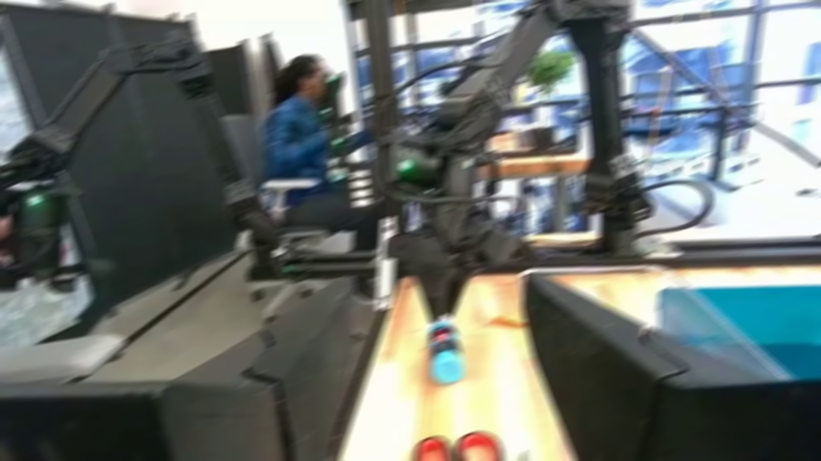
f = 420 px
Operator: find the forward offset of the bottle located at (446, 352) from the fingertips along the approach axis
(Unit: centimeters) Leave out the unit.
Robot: 27.7
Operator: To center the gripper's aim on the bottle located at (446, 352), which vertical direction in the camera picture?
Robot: down
